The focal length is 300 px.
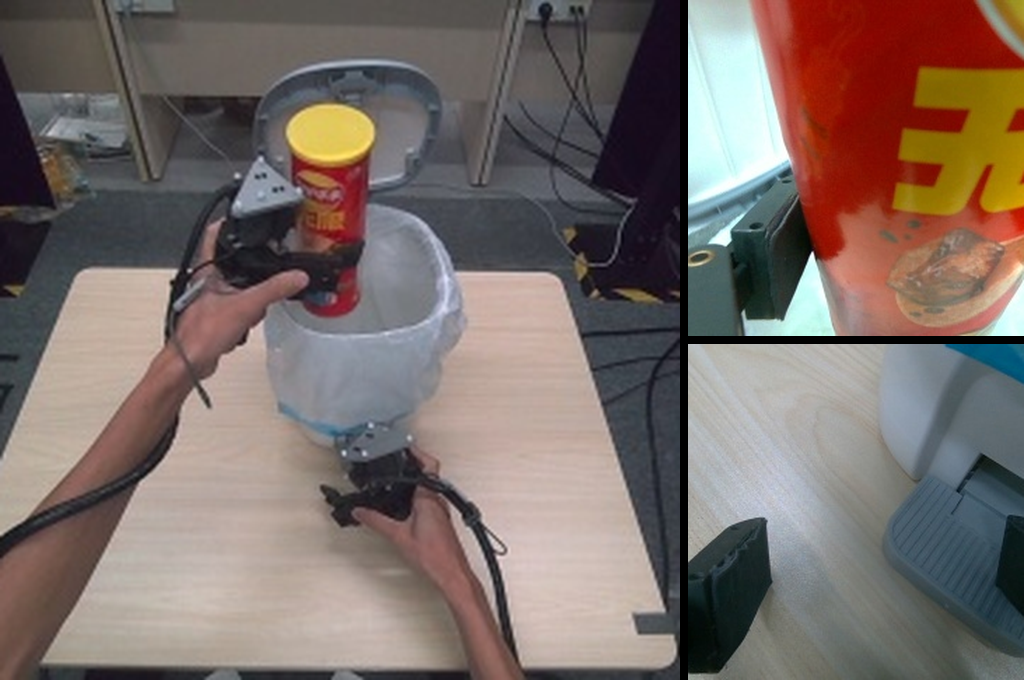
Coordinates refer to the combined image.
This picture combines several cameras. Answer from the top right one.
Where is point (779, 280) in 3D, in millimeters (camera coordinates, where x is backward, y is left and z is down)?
(-76, 18, 27)

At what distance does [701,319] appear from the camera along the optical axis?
2.10 inches

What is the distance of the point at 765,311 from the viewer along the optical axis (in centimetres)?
7.7

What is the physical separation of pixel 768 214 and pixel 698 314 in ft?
0.089

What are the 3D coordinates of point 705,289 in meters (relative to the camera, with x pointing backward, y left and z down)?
(-0.060, 0.028, 0.023)

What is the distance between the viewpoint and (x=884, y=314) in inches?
2.82

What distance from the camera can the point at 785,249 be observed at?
3.08 inches

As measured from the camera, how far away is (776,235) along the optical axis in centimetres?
7.3

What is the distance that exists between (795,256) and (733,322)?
3.2 centimetres

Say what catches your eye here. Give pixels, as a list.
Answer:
- can [930,140]

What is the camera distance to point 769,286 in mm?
74

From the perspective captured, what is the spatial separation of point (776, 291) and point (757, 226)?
17 millimetres

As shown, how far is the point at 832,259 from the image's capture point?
0.229 feet

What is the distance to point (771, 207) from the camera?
0.080 meters
